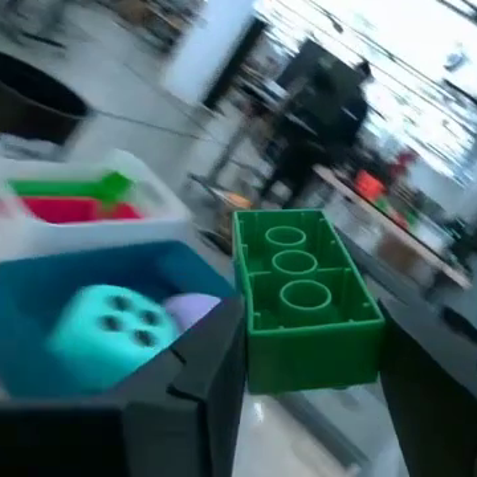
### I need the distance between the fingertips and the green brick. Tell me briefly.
Approximately 0.6 centimeters.

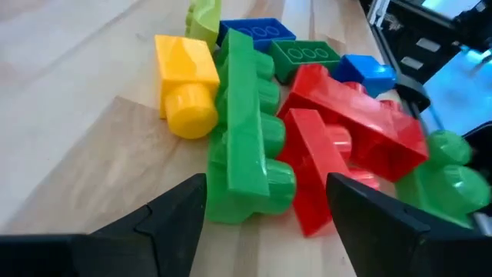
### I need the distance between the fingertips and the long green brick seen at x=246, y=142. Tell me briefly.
Approximately 2.1 centimeters.

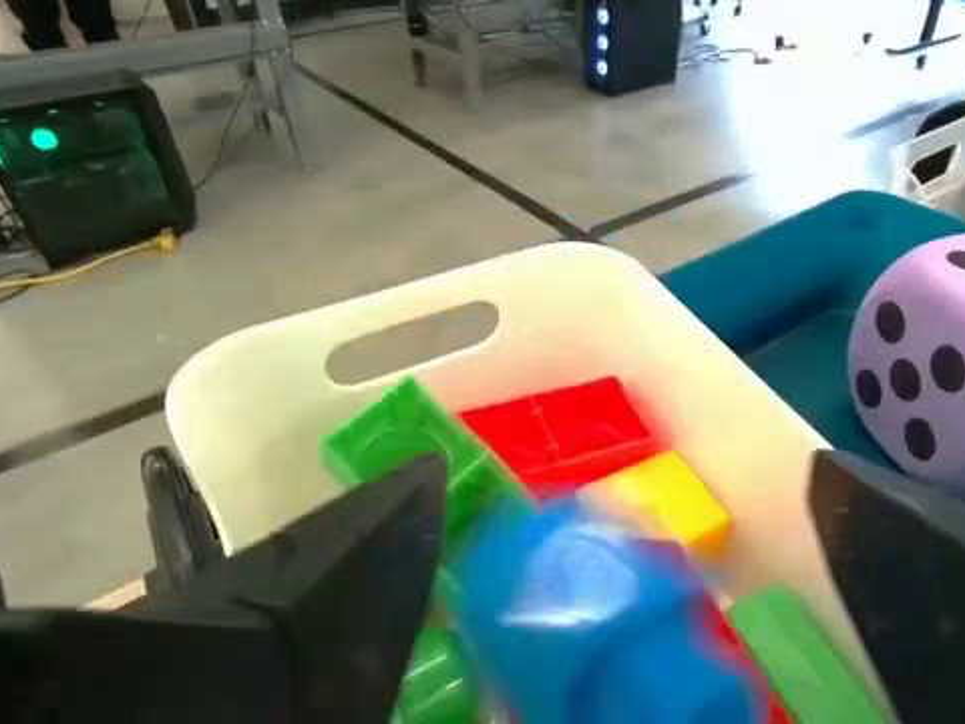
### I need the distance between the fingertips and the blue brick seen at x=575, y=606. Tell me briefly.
Approximately 5.0 centimeters.

